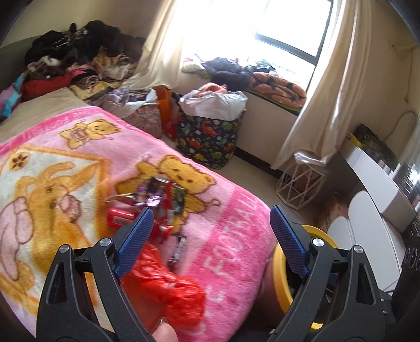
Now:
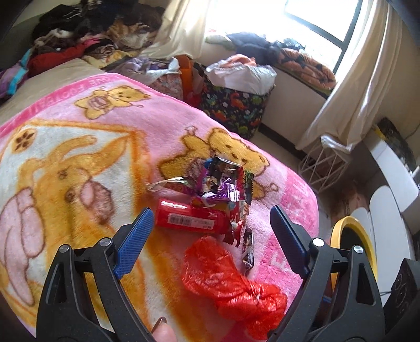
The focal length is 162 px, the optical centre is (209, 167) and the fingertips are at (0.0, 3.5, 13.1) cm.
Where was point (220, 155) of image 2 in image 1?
[164, 177]
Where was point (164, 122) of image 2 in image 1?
[127, 152]
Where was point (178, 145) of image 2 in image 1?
[133, 170]
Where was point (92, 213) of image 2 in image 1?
[66, 215]
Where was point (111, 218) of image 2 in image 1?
[78, 219]
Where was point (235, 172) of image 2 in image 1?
[166, 189]
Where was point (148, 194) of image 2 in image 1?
[106, 204]
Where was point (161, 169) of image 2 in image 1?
[117, 188]
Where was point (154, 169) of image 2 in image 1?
[112, 188]
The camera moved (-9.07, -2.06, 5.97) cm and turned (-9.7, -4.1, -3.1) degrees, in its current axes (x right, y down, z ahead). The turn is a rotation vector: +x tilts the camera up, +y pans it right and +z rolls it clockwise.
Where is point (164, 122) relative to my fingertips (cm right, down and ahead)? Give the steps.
Match in image 1: (127, 152)
Lens distortion: too large to triangulate
Depth by eye ≈ 33.5 cm
Right of the camera ≈ -9.8 cm
Down from the camera ≈ -9.8 cm
From the fingertips = (right, down, depth) − fingertips = (-9.8, -9.8, 33.5) − (0.0, 3.5, 13.1) = (-9.8, -13.3, 20.4) cm
Between the fingers? no
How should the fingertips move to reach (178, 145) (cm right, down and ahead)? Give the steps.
Match in image 1: (133, 170)
Lens distortion: too large to triangulate
Depth by eye ≈ 28.4 cm
Right of the camera ≈ -5.6 cm
Down from the camera ≈ -3.9 cm
From the fingertips = (right, down, depth) − fingertips = (-5.6, -3.9, 28.4) − (0.0, 3.5, 13.1) = (-5.6, -7.4, 15.3) cm
Between the fingers? no
